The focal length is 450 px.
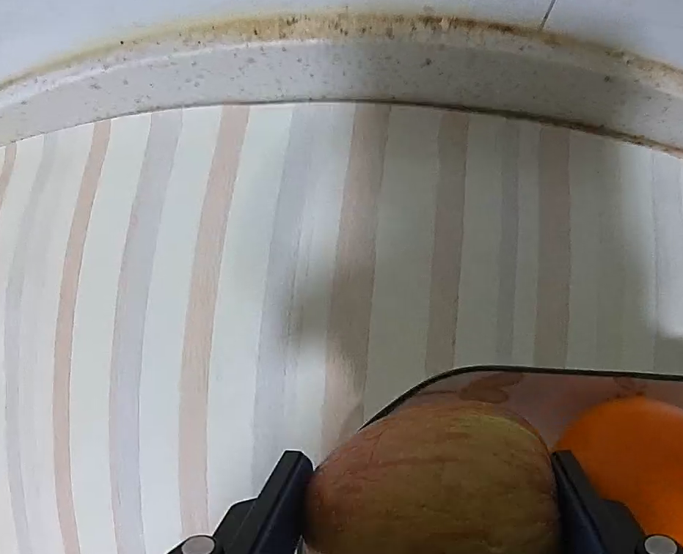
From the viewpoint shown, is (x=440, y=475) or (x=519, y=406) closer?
(x=440, y=475)

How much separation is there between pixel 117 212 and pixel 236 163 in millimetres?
65

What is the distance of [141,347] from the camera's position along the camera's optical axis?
18.6cm

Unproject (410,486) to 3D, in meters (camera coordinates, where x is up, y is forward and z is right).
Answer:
(-0.044, 0.086, 0.013)

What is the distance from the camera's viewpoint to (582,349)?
16.3cm

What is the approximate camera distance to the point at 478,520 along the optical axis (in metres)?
0.078

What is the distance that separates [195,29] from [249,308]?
12.2 centimetres

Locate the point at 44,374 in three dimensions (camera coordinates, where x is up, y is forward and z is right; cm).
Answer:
(-4.2, 19.0, -15.6)

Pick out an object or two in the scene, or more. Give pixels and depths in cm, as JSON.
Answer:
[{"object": "reddish-brown apple", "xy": [432, 519], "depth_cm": 8.0}]

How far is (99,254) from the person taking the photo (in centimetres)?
19.7

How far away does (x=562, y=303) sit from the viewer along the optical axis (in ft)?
0.550

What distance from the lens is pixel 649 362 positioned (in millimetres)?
158

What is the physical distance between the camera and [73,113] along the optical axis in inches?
7.88

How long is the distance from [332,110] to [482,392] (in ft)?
0.448

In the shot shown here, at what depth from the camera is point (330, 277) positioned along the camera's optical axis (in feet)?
0.593

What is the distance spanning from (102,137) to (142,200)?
0.053m

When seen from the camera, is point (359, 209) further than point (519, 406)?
Yes
